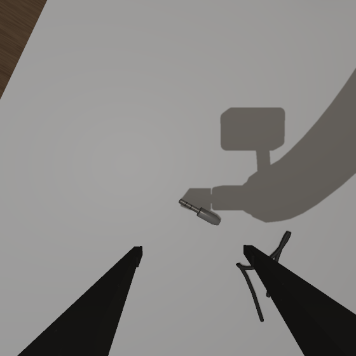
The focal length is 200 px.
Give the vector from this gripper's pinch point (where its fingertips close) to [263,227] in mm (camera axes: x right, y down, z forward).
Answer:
(106, 14, 124)

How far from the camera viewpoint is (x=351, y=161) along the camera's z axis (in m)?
0.263

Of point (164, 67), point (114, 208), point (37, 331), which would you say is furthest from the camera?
point (37, 331)

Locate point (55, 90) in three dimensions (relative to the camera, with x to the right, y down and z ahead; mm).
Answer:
(-155, -111, 257)

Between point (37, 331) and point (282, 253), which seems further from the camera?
point (37, 331)

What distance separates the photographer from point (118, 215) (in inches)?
10.91

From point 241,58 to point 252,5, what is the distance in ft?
0.192

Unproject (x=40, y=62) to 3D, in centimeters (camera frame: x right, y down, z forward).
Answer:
(-17.1, -14.4, 25.3)

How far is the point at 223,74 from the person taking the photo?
9.89 inches

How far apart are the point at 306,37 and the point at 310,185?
0.182 meters

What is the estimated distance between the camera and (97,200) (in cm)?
27.5

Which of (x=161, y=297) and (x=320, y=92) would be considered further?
(x=161, y=297)

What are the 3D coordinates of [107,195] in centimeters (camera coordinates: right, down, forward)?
(-9.6, 2.4, 27.4)

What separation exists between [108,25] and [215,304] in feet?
1.296

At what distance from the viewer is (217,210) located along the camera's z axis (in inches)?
10.79

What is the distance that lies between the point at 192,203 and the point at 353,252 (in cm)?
23.2

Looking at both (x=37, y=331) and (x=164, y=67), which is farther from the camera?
(x=37, y=331)

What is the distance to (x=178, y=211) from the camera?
275mm

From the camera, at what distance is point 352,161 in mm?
263

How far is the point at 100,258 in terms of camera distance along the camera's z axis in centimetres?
28.6

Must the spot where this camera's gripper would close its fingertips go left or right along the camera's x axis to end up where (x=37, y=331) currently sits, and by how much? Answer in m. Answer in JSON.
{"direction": "left", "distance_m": 0.220}

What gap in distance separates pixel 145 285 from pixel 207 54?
31.9 cm

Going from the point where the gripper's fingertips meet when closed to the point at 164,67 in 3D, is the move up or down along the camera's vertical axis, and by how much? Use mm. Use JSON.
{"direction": "up", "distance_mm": 190}

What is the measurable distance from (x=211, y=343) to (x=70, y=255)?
0.243 m

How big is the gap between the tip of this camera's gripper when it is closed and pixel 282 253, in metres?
0.192

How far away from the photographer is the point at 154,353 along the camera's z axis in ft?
0.999

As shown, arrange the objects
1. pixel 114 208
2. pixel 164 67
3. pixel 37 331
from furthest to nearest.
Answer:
pixel 37 331 > pixel 114 208 > pixel 164 67
